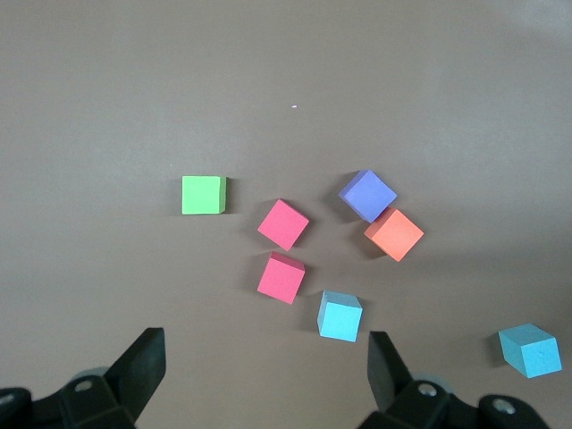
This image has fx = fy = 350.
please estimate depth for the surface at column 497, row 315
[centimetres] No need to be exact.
Its depth is about 63 cm.
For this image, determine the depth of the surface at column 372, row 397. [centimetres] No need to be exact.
64 cm, roughly.
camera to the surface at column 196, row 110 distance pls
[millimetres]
Looks like 587 mm.
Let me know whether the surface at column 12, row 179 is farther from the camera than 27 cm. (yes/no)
Yes
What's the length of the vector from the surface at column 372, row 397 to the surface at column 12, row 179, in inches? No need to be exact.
I get 30 in.
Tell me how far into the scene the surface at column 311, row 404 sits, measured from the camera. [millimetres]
The surface at column 311, row 404 sits about 644 mm away.
